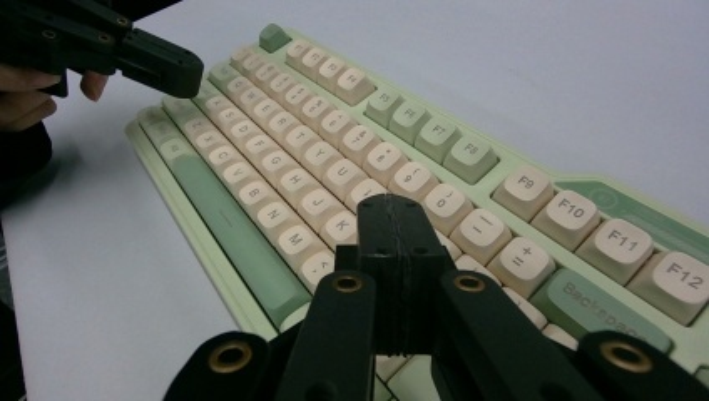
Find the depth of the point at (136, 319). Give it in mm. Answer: roughly 179 mm
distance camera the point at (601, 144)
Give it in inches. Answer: roughly 7.8 in
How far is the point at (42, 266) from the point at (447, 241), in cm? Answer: roughly 23.0 cm
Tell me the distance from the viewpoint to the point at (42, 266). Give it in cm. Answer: roughly 21.1 cm
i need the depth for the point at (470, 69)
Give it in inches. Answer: roughly 10.2 in
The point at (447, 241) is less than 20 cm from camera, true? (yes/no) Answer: yes
